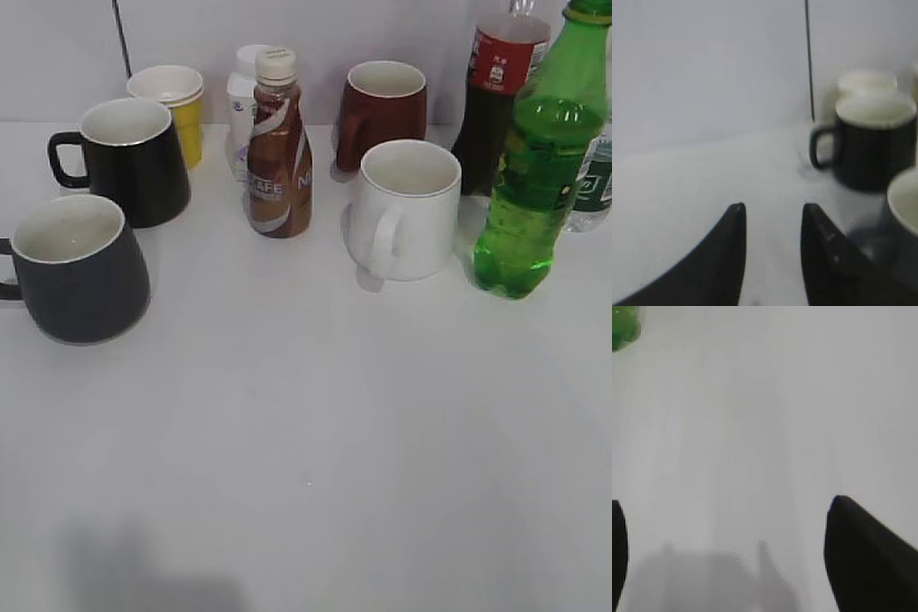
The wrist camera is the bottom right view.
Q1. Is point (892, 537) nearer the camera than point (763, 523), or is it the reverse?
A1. point (892, 537)

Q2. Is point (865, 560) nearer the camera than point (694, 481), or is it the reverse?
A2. point (865, 560)

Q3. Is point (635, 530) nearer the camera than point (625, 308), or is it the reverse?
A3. point (635, 530)

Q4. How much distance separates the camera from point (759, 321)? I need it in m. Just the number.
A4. 0.415

